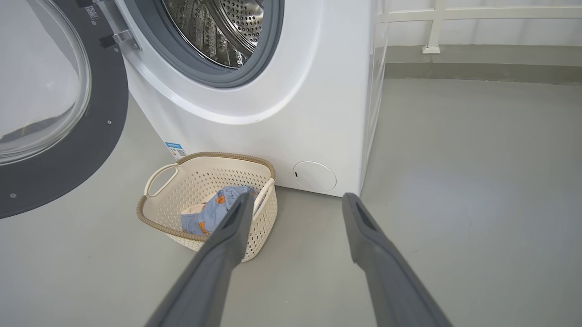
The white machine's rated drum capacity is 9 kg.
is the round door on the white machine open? Yes, it's open
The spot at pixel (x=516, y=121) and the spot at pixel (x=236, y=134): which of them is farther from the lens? The spot at pixel (x=516, y=121).
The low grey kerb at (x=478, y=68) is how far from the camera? ~84.9 cm.
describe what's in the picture A gripper points down at a grey floor where a cream basket with a blue and orange cloth sits in front of an open white front-loading washing machine.
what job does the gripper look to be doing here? It looks like it's moving laundry between the basket and the washing machine.
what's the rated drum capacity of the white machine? 9 kg
